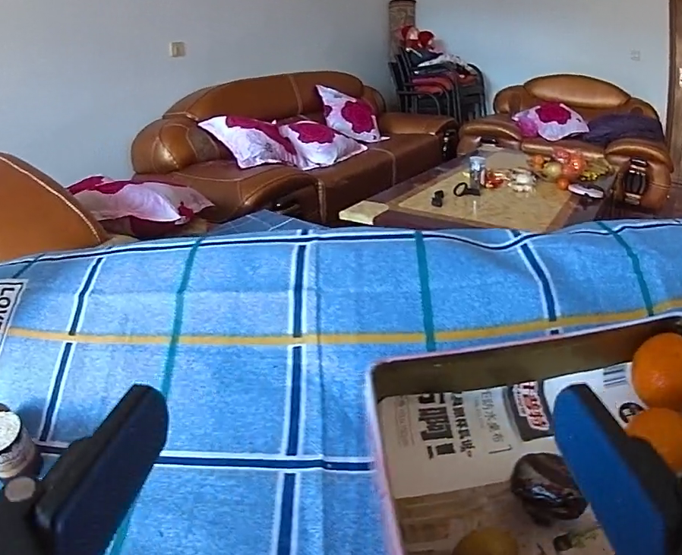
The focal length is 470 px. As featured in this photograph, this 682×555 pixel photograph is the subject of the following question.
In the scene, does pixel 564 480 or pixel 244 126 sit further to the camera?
pixel 244 126

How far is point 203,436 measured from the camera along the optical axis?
23.3 centimetres

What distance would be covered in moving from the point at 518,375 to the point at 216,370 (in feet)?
0.56

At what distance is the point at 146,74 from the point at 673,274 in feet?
8.54

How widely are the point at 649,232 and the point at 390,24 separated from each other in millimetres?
4375

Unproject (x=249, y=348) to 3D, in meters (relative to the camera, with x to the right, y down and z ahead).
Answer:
(-0.055, 0.043, 0.273)

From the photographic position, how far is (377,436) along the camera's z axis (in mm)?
172

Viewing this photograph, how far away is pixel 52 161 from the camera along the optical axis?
6.282 feet

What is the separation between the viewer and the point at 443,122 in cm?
327.5

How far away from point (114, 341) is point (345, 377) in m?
0.15

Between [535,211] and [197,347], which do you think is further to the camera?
[535,211]

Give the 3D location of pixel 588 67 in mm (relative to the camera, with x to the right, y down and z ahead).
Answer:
(2118, -1783, 3272)

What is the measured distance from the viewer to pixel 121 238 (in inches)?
39.37

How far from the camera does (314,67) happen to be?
328.6 centimetres

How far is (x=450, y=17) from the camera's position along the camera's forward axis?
12.225 feet

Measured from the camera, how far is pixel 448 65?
351.4 centimetres

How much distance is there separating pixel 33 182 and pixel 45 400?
92.6 cm

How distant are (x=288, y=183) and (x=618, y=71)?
3128mm

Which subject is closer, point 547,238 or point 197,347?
point 197,347

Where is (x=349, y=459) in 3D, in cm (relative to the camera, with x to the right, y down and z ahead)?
(0.4, 9.1, 22.0)

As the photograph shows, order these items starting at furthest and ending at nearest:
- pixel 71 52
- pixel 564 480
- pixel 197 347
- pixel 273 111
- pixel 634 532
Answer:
pixel 273 111, pixel 71 52, pixel 197 347, pixel 564 480, pixel 634 532

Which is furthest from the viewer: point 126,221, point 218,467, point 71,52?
point 71,52

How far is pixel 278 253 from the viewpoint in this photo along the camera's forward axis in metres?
0.31
